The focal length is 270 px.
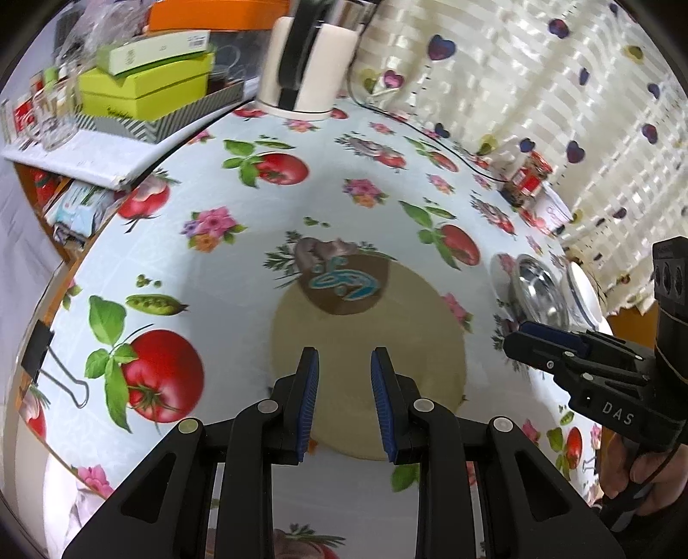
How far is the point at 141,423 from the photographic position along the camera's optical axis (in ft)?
0.397

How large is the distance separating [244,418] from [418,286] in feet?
0.568

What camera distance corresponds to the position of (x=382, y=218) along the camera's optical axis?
290mm

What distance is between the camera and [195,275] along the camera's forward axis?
188mm

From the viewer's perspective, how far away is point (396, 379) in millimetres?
95

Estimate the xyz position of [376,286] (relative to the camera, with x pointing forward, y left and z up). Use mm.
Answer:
(202, -26, 2)

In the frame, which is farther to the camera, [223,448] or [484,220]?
[484,220]

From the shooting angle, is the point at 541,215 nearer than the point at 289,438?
No

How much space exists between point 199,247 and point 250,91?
1.352 ft

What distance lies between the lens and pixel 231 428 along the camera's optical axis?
0.065 metres

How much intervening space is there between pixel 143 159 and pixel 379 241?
0.312 meters

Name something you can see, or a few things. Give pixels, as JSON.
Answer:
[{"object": "binder clip", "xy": [47, 361]}]

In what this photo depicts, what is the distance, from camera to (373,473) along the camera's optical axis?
0.154 meters

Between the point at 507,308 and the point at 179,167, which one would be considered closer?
the point at 179,167

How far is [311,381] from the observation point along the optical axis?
9.6 cm

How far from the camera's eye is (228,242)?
213mm

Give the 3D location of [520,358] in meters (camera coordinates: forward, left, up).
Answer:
(0.137, -0.114, -0.044)

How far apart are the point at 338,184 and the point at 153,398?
0.934ft
